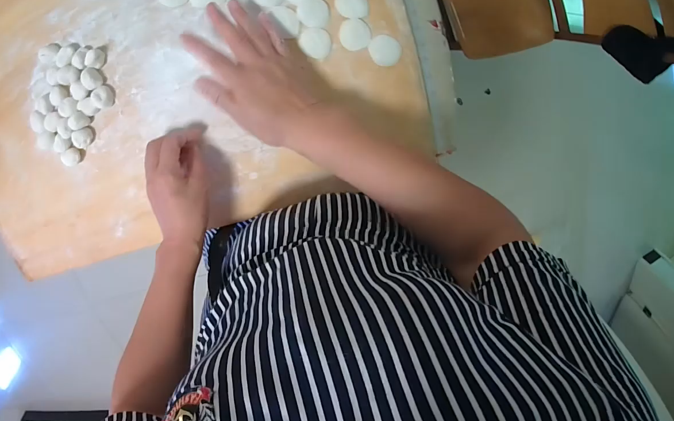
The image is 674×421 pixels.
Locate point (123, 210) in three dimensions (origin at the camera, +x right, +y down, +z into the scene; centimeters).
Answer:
(-29.6, -0.6, 42.8)

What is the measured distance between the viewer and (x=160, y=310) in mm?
333

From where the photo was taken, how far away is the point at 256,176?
453 millimetres

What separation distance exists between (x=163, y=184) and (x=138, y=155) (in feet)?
0.36

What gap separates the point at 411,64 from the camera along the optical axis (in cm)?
43.7

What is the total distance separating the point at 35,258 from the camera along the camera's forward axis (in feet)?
1.37

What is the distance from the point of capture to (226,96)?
1.078ft

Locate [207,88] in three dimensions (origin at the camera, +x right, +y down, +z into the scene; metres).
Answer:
(-0.123, -0.126, 0.323)

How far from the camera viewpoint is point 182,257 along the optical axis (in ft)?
1.17

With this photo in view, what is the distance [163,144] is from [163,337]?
0.712 feet

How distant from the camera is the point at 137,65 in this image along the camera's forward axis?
1.195 ft

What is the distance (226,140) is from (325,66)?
0.16 m

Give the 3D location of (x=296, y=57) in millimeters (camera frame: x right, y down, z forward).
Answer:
(-41, -194, 417)

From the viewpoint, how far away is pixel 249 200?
0.46 m

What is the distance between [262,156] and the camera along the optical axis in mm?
448
